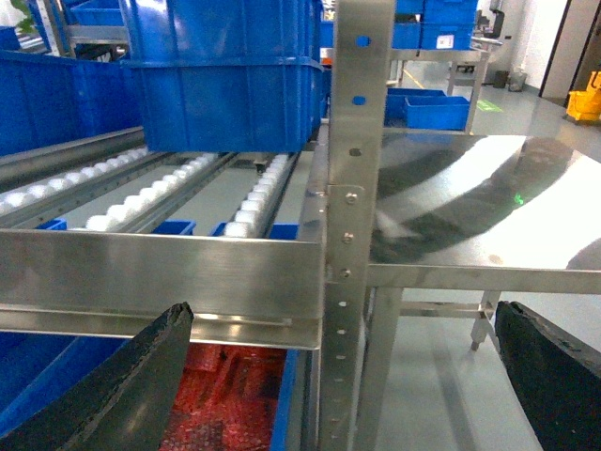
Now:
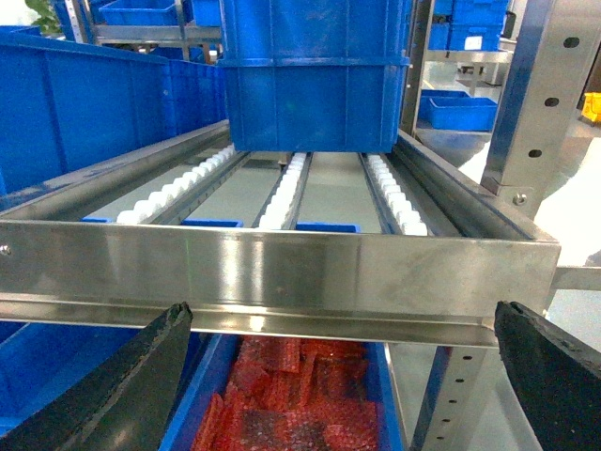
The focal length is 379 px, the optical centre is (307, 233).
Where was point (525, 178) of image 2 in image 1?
[352, 177]
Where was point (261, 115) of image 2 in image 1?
[169, 115]
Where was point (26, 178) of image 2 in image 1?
out of view
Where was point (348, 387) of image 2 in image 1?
[264, 387]
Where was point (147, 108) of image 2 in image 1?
[52, 109]
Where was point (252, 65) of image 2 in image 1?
[155, 66]
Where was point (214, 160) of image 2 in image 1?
[115, 161]
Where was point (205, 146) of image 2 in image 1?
[125, 146]
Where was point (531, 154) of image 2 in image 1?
[351, 153]
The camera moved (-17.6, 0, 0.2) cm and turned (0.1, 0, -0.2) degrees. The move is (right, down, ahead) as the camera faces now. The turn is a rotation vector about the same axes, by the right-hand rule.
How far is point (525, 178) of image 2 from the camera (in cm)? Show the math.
Same point in image 1: (352, 177)
Lens distortion: small
Without the rotation = (352, 177) rotated by (-0.1, 0, 0.2) degrees = (352, 178)
Shift in x = 352 - 525 = -173 px
Pixels from centre = 352 - 307 = 45 px
Depth = (focal length * move right - pixels from centre * move ahead) / shift = (379 * (-17.6) - 45 * 0.2) / (-173) = (-6670.4 - 9) / (-173) = -6679.4 / (-173) = 38.6 cm
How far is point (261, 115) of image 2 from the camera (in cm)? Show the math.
Same point in image 1: (169, 115)
Lens distortion: small
Without the rotation = (169, 115) rotated by (-0.1, 0, 0.2) degrees = (169, 115)
Shift in x = 169 - 261 = -92 px
Pixels from centre = 169 - 307 = -138 px
Depth = (focal length * move right - pixels from centre * move ahead) / shift = (379 * (-17.6) - (-138) * 0.2) / (-92) = (-6670.4 - (-27.6)) / (-92) = -6642.8 / (-92) = 72.2 cm
